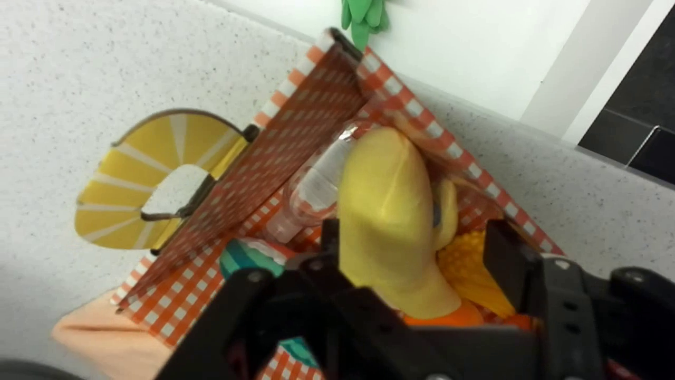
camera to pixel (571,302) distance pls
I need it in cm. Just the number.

9.7

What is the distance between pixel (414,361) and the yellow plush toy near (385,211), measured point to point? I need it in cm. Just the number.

9.3

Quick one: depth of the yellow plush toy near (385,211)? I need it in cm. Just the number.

16.4

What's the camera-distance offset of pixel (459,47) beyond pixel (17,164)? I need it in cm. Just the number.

6.1

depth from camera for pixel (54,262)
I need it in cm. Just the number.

33.1

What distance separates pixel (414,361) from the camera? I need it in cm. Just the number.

7.5

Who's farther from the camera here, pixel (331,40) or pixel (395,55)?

pixel (395,55)

